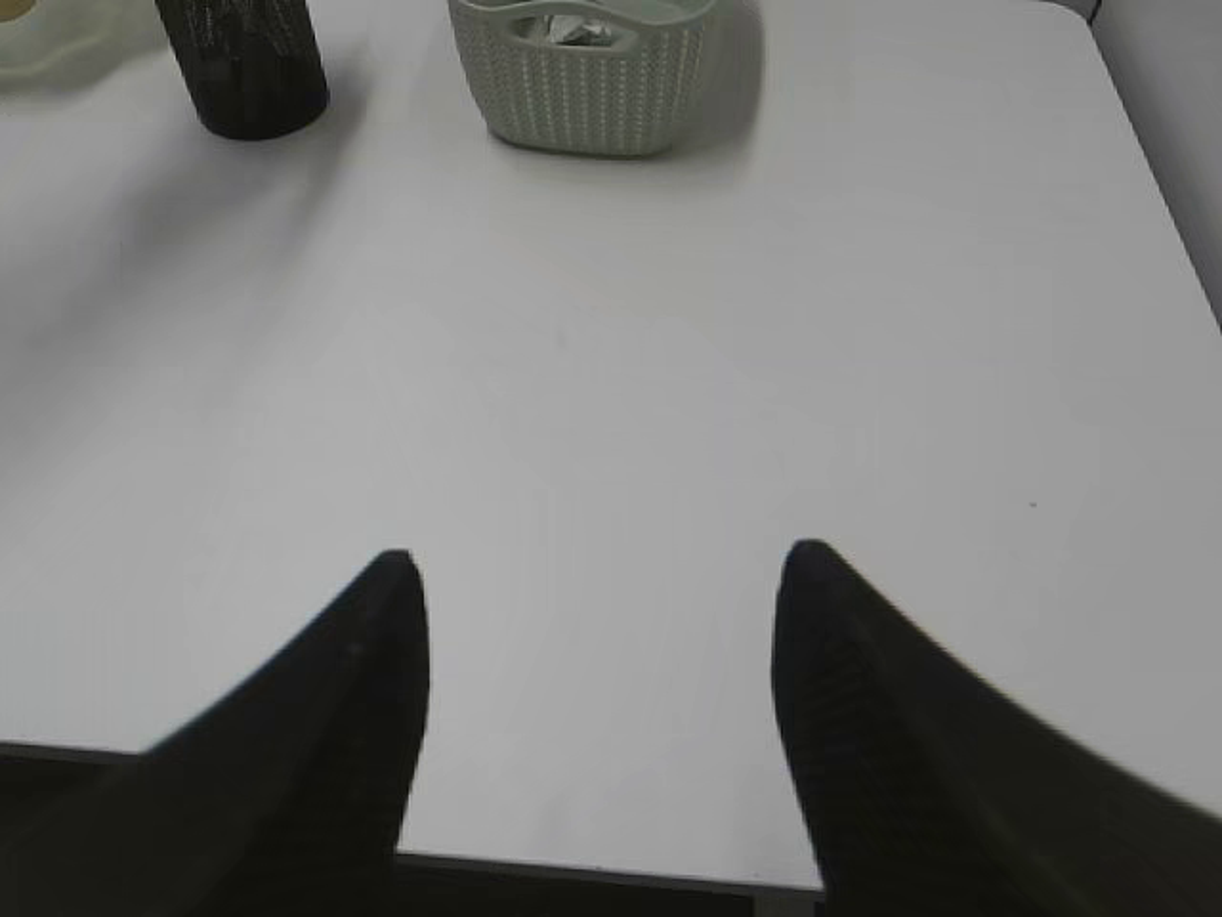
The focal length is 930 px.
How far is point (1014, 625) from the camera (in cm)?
35.2
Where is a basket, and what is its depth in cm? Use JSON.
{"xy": [625, 96], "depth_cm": 49.2}
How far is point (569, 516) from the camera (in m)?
0.381
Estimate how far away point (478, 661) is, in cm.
34.2
